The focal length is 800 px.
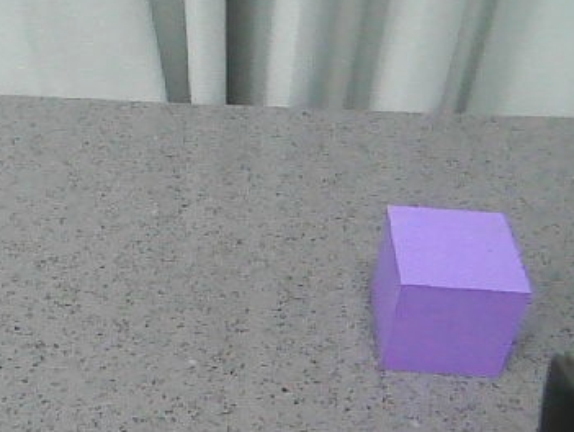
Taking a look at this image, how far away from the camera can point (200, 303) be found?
1.411 feet

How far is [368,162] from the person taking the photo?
55.3cm

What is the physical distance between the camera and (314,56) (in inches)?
24.21

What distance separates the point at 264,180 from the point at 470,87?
220mm

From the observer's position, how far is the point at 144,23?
0.565m

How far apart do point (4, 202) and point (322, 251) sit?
0.196 meters

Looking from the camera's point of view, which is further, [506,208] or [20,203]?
[506,208]

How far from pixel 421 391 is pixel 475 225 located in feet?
0.288

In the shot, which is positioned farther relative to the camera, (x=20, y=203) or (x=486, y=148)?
(x=486, y=148)

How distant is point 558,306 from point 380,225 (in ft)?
0.371

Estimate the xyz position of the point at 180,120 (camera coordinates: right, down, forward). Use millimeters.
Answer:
(-76, -69, 575)

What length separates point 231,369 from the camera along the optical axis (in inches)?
15.58

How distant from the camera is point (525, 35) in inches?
24.03

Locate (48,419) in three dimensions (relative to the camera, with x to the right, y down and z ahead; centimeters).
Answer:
(-11.0, 9.3, 36.2)

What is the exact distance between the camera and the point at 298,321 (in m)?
0.426

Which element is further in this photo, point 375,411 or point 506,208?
point 506,208

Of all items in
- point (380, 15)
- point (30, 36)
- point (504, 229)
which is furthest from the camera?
point (380, 15)

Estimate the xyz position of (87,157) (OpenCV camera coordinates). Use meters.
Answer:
(-0.132, -0.038, 0.528)

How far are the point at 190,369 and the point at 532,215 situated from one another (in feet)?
0.832

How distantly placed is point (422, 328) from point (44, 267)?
8.24 inches

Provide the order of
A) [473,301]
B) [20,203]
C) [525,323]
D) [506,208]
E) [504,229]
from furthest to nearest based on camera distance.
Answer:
[506,208]
[20,203]
[525,323]
[504,229]
[473,301]

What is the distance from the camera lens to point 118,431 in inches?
14.21

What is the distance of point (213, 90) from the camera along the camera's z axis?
0.603 m
